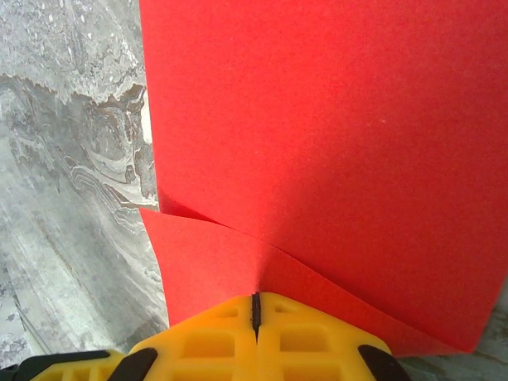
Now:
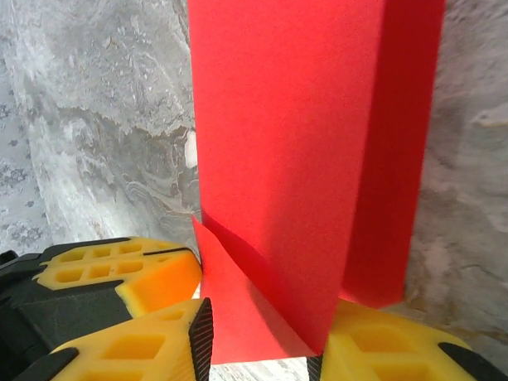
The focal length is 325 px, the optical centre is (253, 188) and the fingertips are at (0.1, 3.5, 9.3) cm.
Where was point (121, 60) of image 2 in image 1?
[48, 0]
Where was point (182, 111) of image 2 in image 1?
[135, 62]
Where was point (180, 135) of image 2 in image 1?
[134, 98]
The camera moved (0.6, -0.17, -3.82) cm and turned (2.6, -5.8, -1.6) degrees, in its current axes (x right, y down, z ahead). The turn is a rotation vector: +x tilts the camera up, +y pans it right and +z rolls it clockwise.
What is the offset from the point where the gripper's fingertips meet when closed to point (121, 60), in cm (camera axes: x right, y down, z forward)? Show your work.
Same point in image 1: (48, 0)
Lens distortion: small
Corrected for the turn = (48, 0) rotated by (-2.6, 5.8, 1.6) degrees = (100, 24)
Shift in y = 24 - 60 = -36 px
Pixels from centre = 24 - 188 = -164 px
Depth = (focal length * move down - pixels from centre * move ahead) / shift = (325 * (-0.17) - (-164) * (-3.82)) / (-36) = (-55.25 - 626.48) / (-36) = -681.73 / (-36) = 18.9 cm
Right of the camera = (x - centre x) * depth / focal length = (121 - 253) * 18.9 / 325 = -7.7 cm
Down from the camera = (y - centre y) * depth / focal length = (60 - 188) * 18.9 / 325 = -7.4 cm
From the fingertips = (right, down, depth) - fingertips = (-7.7, -7.4, 18.9) - (0.1, 3.5, 9.3) = (-7.8, -10.9, 9.6) cm
Is that point where the fingertips would close? no
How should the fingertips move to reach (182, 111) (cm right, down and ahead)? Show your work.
Same point in image 1: (135, 62)
Lens distortion: small
Corrected for the turn = (135, 62) rotated by (-2.6, 5.8, 1.6) degrees = (176, 80)
Shift in y = 80 - 111 = -31 px
Pixels from centre = 80 - 188 = -108 px
Depth = (focal length * move down - pixels from centre * move ahead) / shift = (325 * (-0.17) - (-108) * (-3.82)) / (-31) = (-55.25 - 412.56) / (-31) = -467.81 / (-31) = 15.1 cm
Right of the camera = (x - centre x) * depth / focal length = (182 - 253) * 15.1 / 325 = -3.3 cm
Down from the camera = (y - centre y) * depth / focal length = (111 - 188) * 15.1 / 325 = -3.6 cm
From the fingertips = (right, down, depth) - fingertips = (-3.3, -3.6, 15.1) - (0.1, 3.5, 9.3) = (-3.4, -7.1, 5.8) cm
Is that point where the fingertips would close? no
